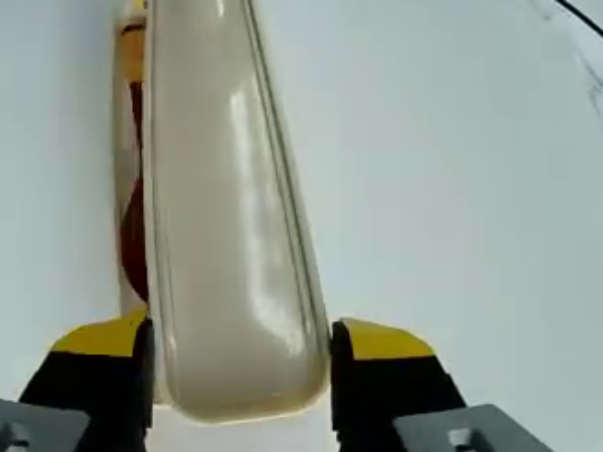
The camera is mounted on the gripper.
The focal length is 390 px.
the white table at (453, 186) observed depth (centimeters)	22.9
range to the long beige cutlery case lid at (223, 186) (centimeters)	13.6
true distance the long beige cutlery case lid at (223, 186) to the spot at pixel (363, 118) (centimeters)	12.8
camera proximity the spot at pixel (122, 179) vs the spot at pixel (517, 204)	spot at pixel (122, 179)
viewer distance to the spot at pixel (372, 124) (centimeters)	23.2
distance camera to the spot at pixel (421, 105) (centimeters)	24.5
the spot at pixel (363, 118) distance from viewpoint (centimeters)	23.2
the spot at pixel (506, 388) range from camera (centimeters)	19.7
